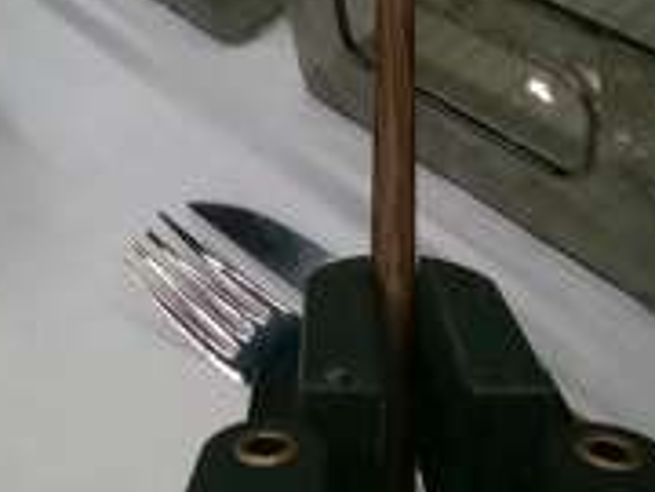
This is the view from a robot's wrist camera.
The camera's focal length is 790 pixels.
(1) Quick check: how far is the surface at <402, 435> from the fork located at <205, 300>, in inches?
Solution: I get 5.7in.
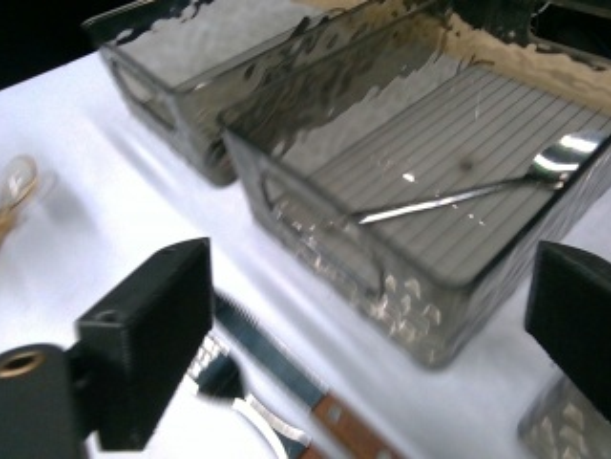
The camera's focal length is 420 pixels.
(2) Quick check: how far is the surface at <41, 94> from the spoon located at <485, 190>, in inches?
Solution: I get 16.5in.
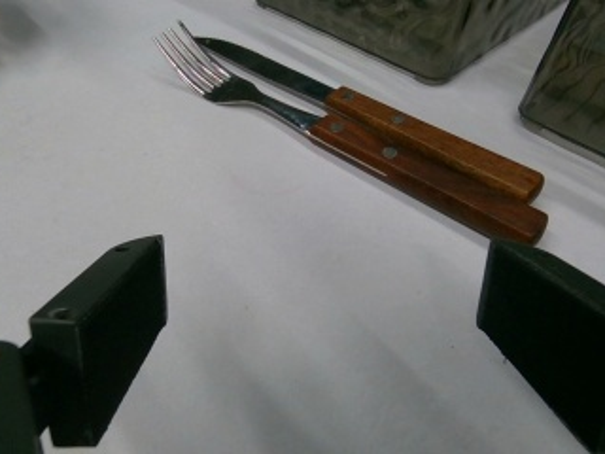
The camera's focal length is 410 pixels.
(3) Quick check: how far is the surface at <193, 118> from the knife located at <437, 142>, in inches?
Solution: I get 4.5in.
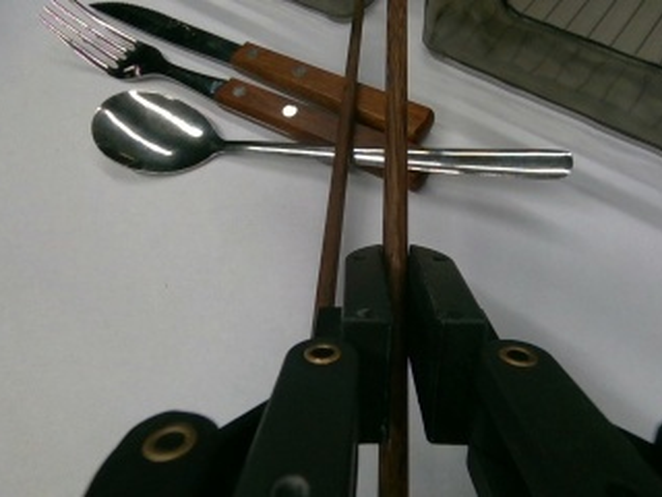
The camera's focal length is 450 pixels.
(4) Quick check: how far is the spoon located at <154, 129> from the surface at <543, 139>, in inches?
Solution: I get 6.1in.
